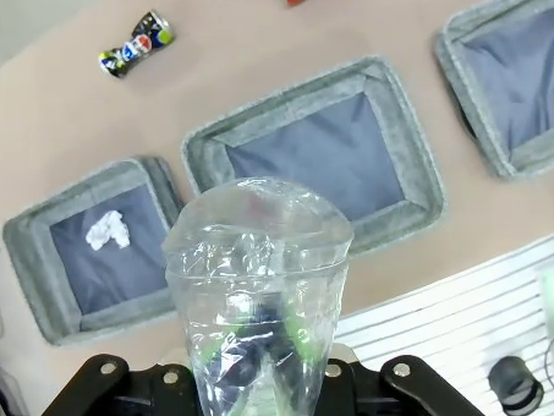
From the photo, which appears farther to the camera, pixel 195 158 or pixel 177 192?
pixel 177 192

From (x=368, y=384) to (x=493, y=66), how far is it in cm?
56.2

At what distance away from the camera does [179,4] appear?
610mm

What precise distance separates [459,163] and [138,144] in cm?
46.3

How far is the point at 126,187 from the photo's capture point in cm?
64.6

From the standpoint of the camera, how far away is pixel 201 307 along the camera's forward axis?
10.5 cm

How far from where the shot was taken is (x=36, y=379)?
179.8 centimetres

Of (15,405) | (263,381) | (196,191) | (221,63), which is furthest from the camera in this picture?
(15,405)

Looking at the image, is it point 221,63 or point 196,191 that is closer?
point 196,191

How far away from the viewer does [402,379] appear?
10.6 centimetres

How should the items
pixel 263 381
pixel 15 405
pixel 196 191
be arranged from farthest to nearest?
pixel 15 405
pixel 196 191
pixel 263 381

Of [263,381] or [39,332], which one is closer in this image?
[263,381]

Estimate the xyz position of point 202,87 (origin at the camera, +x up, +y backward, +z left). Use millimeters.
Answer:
(174, -618, 106)

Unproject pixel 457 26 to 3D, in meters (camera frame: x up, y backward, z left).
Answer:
(0.230, -0.504, -0.235)

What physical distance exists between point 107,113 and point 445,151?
19.82 inches

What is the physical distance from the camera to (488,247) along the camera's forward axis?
0.571m

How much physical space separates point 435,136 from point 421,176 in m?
0.065

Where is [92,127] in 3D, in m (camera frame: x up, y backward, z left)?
(0.127, -0.652, 0.290)

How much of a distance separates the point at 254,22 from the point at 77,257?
0.462m

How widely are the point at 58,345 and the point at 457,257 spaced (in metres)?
0.611

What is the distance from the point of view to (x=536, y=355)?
0.705 metres

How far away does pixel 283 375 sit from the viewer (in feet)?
0.334

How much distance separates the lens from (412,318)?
2.425ft
